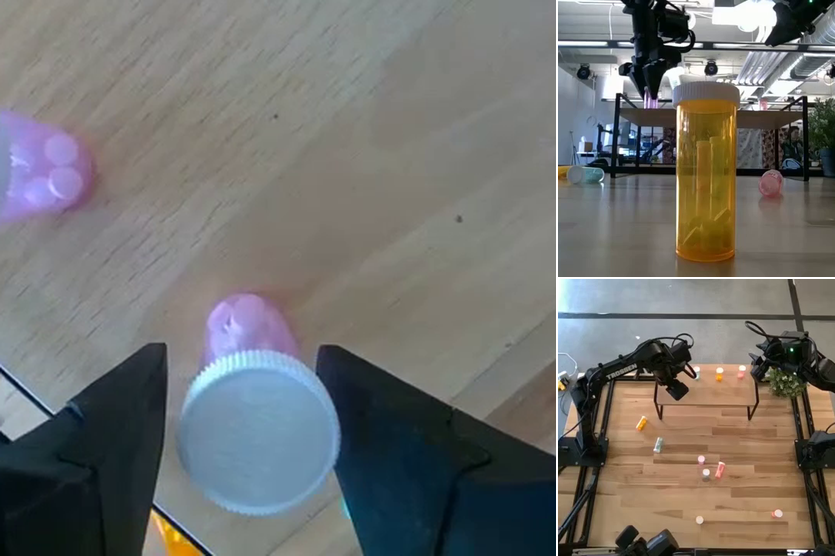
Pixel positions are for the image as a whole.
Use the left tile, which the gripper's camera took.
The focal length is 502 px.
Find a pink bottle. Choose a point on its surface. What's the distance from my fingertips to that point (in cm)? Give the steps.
Where the fingertips would meet: at (251, 370), depth ≈ 11.0 cm
Pink bottle: at (252, 417), depth ≈ 7.8 cm
Forward = object depth - fingertip depth = 7.8 - 11.0 = -3.2 cm
Right of the fingertips ≈ -0.3 cm
Down from the fingertips ≈ 0.2 cm
Distance = √(forward² + right² + down²) = √((-3.2)² + (-0.3)² + 0.2²) = 3.2 cm
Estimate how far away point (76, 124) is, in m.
0.13
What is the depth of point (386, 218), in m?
0.13
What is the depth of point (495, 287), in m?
0.14
